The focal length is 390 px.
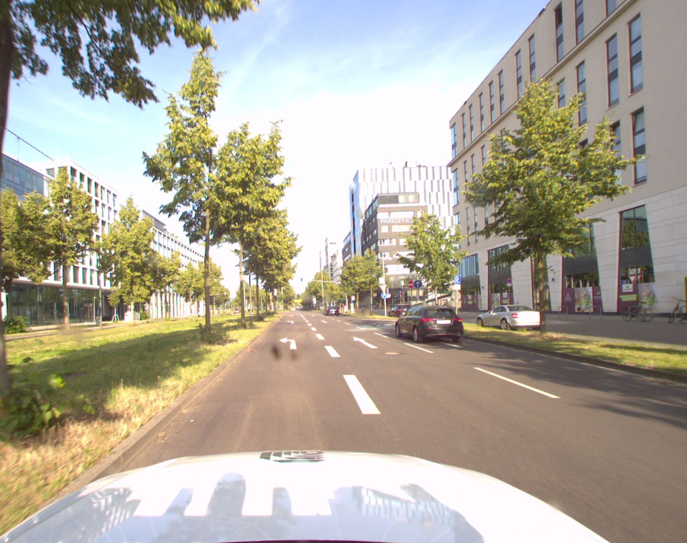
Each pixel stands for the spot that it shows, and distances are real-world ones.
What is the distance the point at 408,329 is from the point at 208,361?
389 inches

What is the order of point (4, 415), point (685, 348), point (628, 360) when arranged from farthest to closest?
point (685, 348) > point (628, 360) > point (4, 415)

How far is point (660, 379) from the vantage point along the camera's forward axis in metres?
8.46

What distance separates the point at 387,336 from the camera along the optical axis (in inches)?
738

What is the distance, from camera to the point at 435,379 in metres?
7.99

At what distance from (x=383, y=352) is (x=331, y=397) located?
20.6 ft

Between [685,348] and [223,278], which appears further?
[223,278]

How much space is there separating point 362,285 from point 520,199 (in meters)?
39.3

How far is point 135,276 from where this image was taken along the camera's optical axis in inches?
1331

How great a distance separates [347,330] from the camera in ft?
75.5

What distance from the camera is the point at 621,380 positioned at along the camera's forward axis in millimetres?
8390

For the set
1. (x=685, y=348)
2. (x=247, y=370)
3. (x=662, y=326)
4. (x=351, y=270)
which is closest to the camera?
(x=247, y=370)

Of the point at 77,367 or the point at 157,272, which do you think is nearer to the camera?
the point at 77,367

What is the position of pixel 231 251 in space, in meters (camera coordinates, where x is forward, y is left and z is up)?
(33.70, 10.13, 1.80)

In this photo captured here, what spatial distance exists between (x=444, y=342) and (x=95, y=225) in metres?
22.5

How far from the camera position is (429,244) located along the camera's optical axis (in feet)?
79.4

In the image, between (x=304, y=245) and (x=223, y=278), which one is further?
(x=223, y=278)

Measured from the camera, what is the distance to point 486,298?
4713cm

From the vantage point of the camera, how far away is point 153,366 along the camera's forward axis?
8.48m

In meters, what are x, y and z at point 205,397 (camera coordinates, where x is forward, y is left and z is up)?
(6.10, 2.31, -2.07)

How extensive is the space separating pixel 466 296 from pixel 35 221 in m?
46.3

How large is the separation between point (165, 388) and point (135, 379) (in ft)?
5.62

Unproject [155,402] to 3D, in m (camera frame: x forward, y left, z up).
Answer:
(5.16, 2.71, -1.86)
